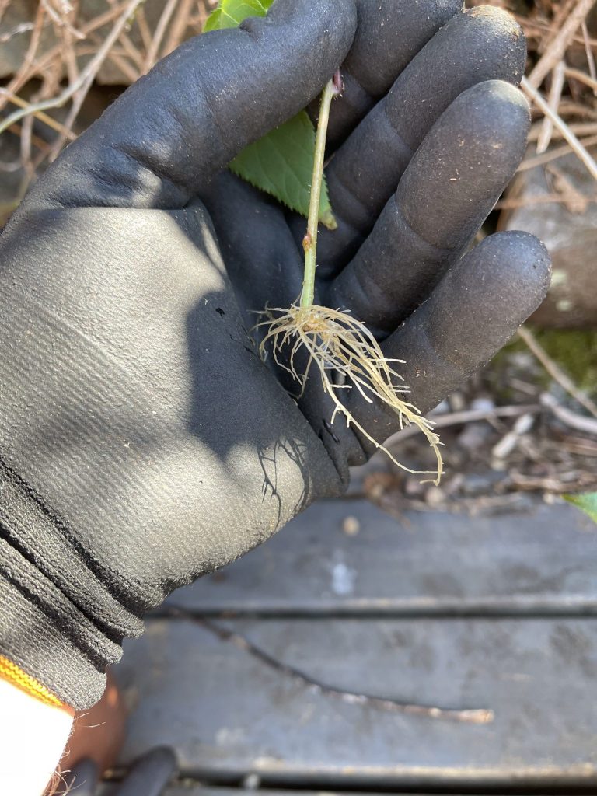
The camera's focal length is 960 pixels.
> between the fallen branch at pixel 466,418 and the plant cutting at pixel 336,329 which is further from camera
the fallen branch
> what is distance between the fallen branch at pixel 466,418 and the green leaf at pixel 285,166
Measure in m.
0.169 m
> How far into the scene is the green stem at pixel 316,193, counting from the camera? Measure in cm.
25.6 cm
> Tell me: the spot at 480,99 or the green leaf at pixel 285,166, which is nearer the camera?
the spot at 480,99
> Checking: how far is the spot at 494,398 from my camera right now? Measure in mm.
409 mm
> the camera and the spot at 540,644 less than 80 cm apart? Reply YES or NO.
YES
